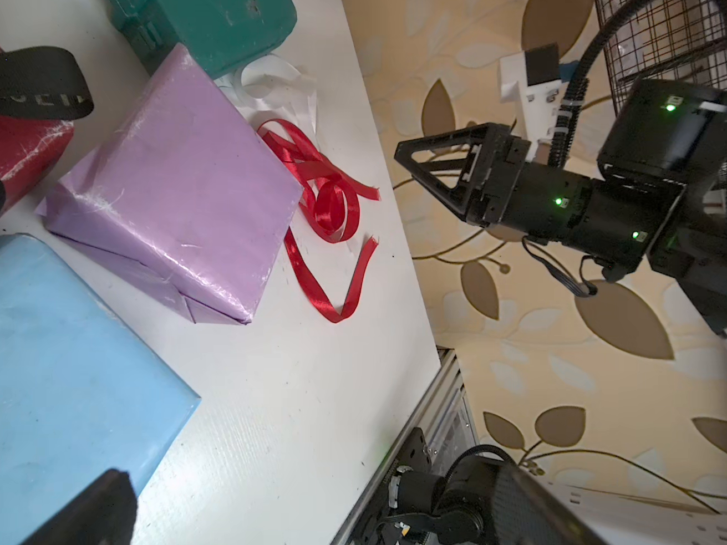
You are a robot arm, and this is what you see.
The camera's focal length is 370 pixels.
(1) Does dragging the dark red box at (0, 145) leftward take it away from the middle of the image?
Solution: Yes
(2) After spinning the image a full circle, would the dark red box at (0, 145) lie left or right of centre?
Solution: Left
